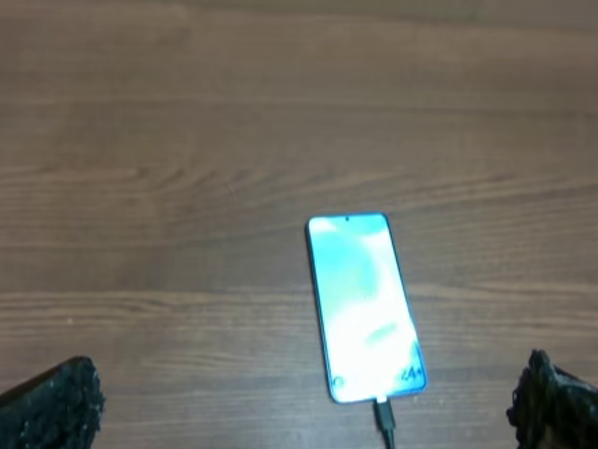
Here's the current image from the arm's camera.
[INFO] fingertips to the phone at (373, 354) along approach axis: 19.1 cm
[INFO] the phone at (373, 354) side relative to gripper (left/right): right
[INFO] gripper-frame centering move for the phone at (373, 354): 4.5 cm right, 16.6 cm down
